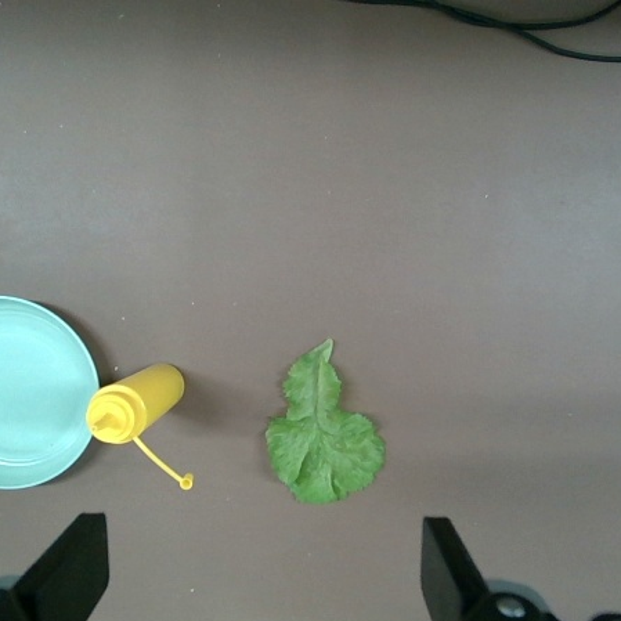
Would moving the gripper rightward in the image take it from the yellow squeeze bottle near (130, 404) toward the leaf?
Yes.
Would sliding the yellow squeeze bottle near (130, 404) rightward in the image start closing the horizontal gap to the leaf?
Yes.
